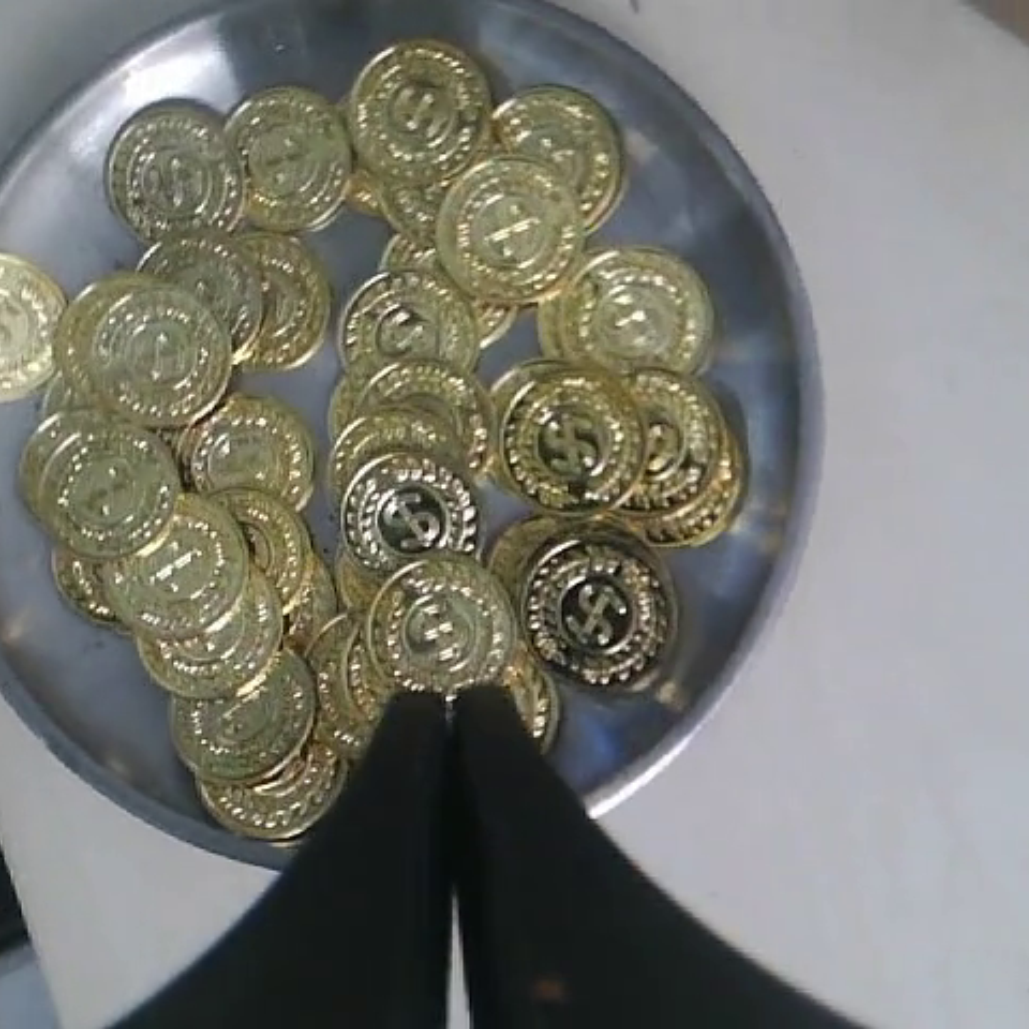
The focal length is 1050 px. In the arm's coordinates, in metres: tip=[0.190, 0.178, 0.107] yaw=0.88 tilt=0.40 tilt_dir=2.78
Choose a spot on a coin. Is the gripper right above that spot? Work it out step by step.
Coin: at (431, 622)
Spot straight below the gripper: (489, 630)
Gap right in the image ≈ -0.013 m
Gap up in the image ≈ 0.001 m
Image right, in the arm's axes = (cos(yaw), sin(yaw)) = (cos(0.88), sin(0.88)) = (0.637, 0.771)
Image up, in the arm's axes = (-sin(yaw), cos(yaw)) = (-0.771, 0.637)
Move = gap right × image right + gap up × image up = -0.013 × (0.637, 0.771) + 0.001 × (-0.771, 0.637) = (-0.009, -0.009) m
Target = tip + move = (0.190, 0.178) + (-0.009, -0.009) = (0.181, 0.169) m
Distance to move = √((-0.009)² + (-0.009)²) = 0.013 m
Lined up (within 0.02 m)? 0.013 < 0.02, so yes
